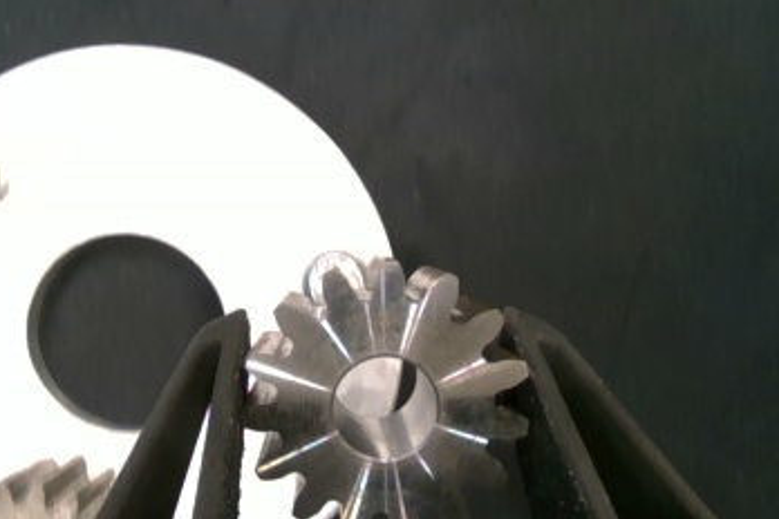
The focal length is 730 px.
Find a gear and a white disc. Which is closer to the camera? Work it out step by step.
Gear: at (408, 444), depth: about 10.4 cm
White disc: at (144, 144), depth: about 17.8 cm
Depths: 10.4 < 17.8
Closer to the camera: gear
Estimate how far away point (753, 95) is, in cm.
17.5
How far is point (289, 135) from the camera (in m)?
0.177
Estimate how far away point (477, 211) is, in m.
0.180
